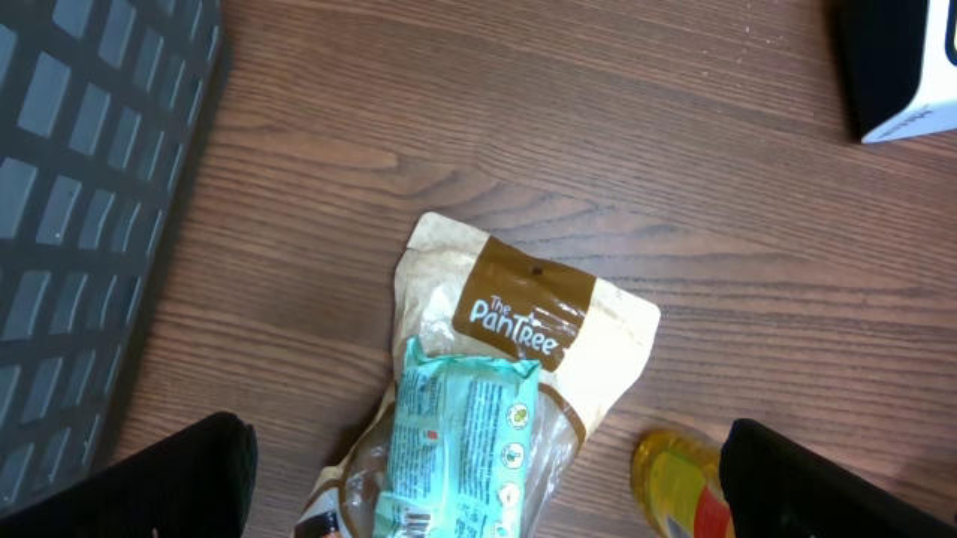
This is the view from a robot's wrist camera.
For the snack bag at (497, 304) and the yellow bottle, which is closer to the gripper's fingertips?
The snack bag
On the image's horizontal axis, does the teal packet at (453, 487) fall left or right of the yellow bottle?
Left
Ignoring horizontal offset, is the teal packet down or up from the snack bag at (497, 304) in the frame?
Down
